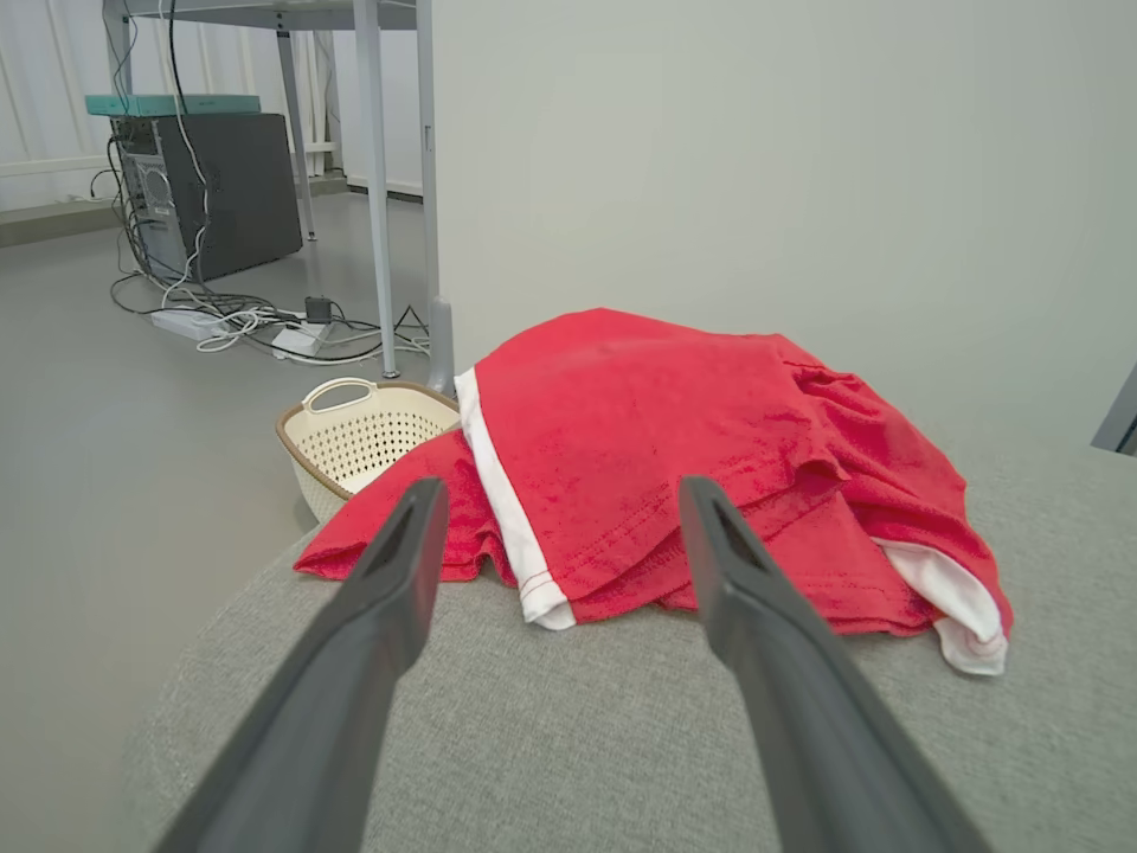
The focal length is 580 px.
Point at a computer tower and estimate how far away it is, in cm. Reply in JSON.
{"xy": [241, 149], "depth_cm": 147.6}
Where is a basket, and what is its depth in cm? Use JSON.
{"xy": [346, 440], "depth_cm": 88.9}
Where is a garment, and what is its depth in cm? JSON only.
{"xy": [620, 401], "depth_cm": 27.7}
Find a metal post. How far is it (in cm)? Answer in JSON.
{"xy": [389, 345], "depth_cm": 125.7}
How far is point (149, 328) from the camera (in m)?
1.335
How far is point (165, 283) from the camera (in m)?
1.539
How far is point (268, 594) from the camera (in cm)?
26.5
